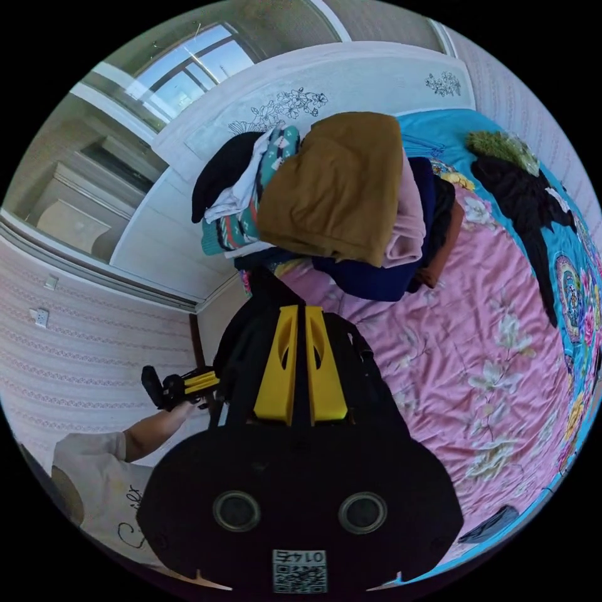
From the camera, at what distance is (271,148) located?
21.0 cm

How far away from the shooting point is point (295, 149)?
0.655 ft

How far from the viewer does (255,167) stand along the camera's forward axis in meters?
0.22

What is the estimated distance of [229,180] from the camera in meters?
0.23

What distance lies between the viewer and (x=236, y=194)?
0.760ft

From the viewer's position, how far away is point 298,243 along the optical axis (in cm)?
21.8

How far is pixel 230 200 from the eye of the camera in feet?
0.79

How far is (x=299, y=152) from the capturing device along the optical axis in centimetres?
19.8
